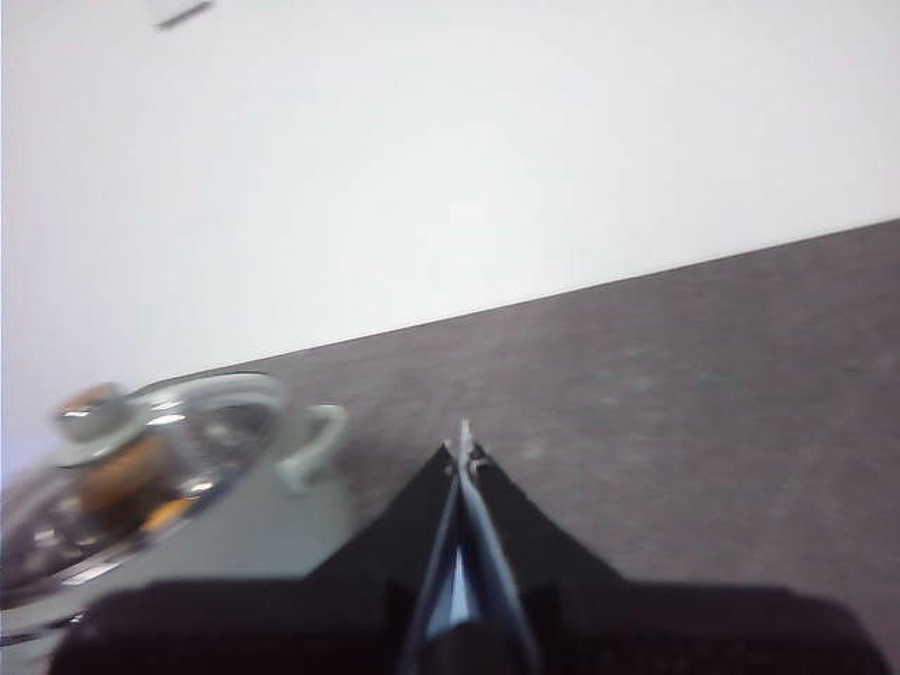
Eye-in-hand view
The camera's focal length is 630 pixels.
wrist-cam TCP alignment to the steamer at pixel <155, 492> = left by 230mm and down by 213mm
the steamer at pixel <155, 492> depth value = 482mm
